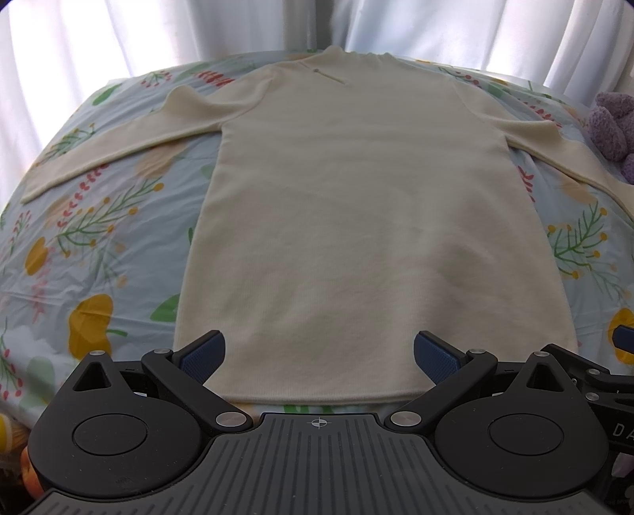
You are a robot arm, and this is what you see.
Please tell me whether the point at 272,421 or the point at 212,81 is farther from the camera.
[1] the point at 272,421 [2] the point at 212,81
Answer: [2]
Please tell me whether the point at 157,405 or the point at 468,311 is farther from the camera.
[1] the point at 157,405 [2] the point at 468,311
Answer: [2]
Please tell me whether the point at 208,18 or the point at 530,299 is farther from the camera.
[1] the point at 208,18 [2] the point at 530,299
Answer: [1]
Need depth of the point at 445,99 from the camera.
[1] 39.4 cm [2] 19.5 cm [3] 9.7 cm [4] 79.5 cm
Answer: [1]
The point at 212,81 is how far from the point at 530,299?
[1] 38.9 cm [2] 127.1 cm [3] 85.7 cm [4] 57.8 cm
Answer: [4]
